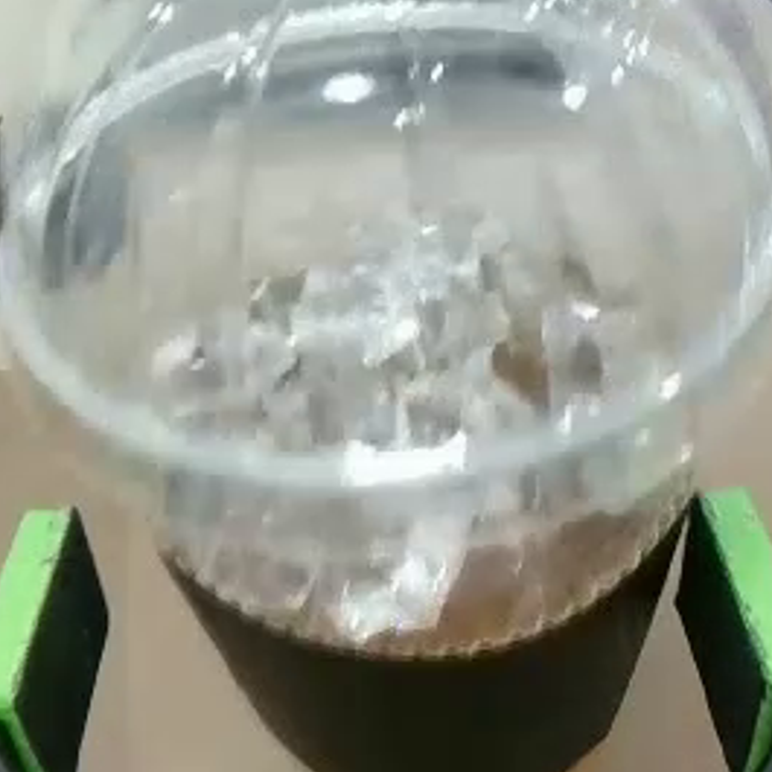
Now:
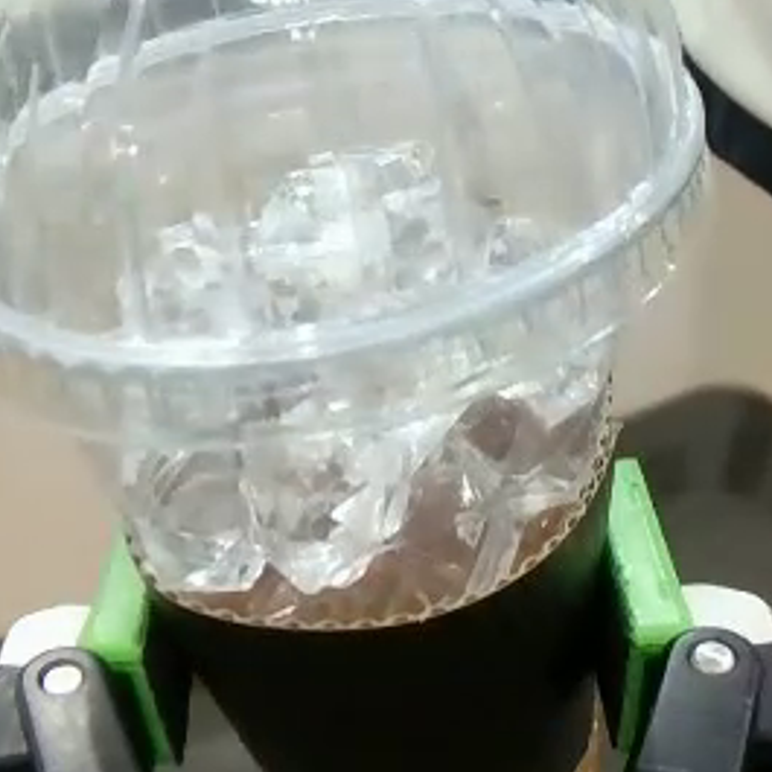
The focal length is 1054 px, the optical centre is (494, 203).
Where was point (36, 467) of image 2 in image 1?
out of view
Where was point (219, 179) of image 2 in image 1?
moved
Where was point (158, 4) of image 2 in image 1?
moved
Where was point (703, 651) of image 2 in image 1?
on the gripper
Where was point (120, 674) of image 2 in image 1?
on the gripper
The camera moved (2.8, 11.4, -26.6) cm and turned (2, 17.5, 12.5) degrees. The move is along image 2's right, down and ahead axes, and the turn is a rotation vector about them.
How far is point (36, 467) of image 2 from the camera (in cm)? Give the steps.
Same point in image 1: out of view, so can't triangulate
Depth by eye ≈ 33.6 cm
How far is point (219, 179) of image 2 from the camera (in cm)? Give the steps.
Same point in image 1: it moved, so can't triangulate
Depth by eye ≈ 8.5 cm
